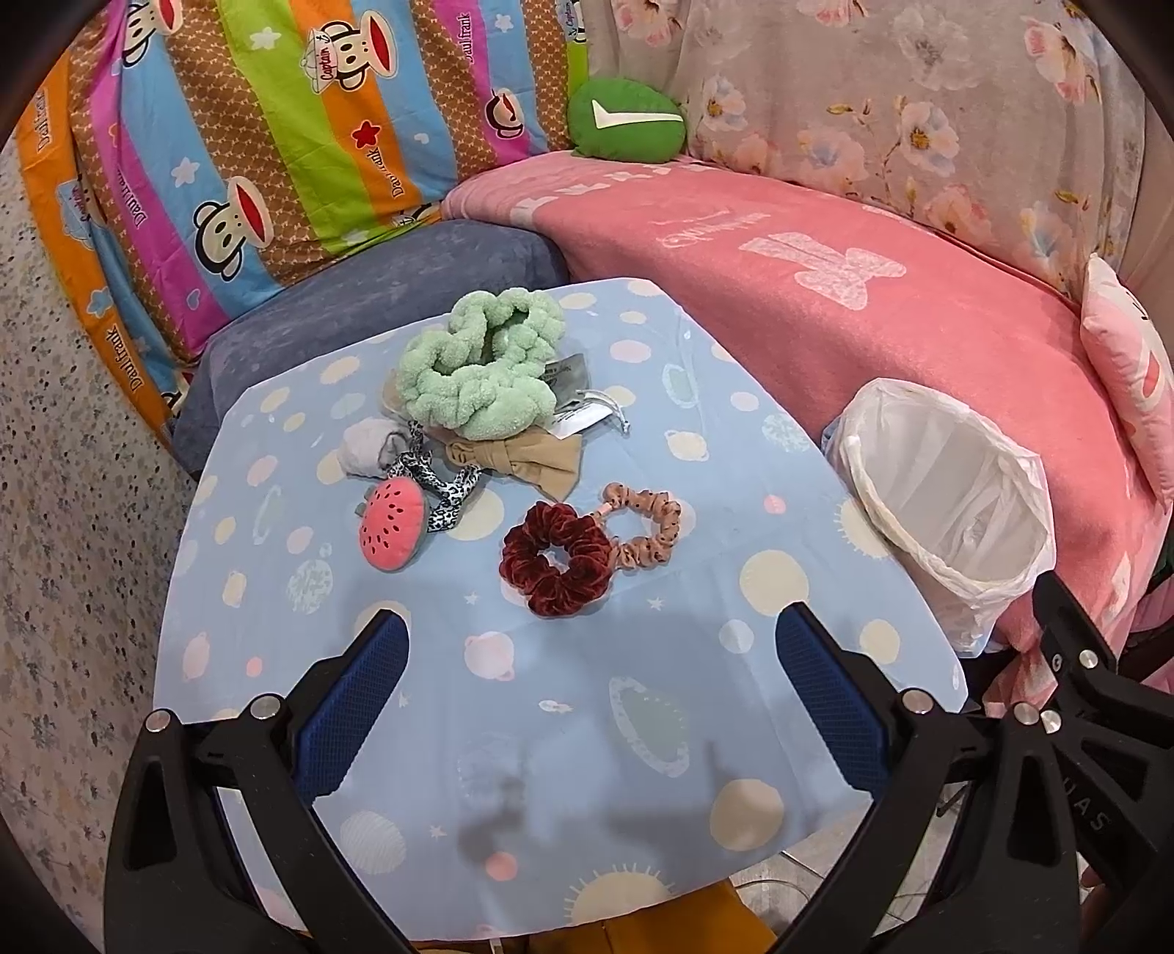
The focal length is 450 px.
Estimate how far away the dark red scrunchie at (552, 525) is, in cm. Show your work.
Real size ≈ 6.9 cm
Edge pixels: (524, 593), (596, 521)
Size in the image = √((596 − 524)² + (593 − 521)²) = 102 px
Distance = focal length × real size ÷ size in the image = 450 × 6.9 ÷ 102 = 30.4 cm
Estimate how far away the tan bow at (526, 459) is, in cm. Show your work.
Real size ≈ 11.7 cm
Edge pixels: (445, 446), (579, 469)
Size in the image = √((579 − 445)² + (469 − 446)²) = 136 px
Distance = focal length × real size ÷ size in the image = 450 × 11.7 ÷ 136 = 38.7 cm
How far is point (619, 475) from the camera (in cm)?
37.4
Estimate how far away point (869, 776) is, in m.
0.06
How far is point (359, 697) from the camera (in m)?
0.08
